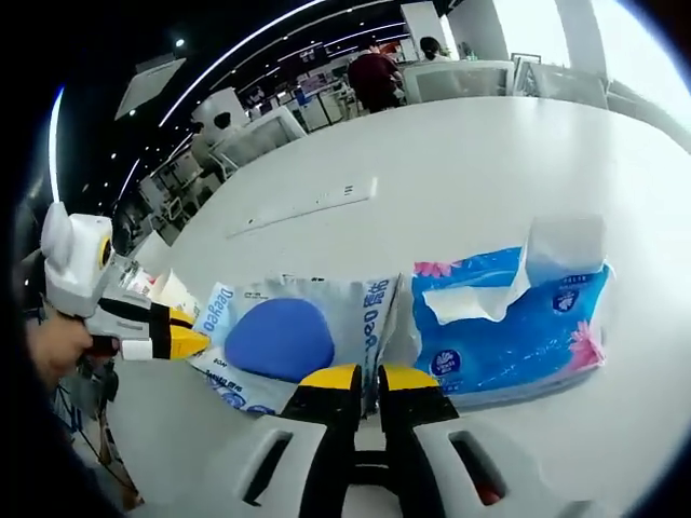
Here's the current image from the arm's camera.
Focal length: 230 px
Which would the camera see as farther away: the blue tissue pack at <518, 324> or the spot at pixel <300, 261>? My answer is the spot at pixel <300, 261>.
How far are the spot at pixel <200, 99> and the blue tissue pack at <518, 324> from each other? Around 5.207 m, point to point.
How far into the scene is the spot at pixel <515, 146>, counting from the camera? I'd estimate 0.320 m.
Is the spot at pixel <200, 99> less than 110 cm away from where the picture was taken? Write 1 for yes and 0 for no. 0
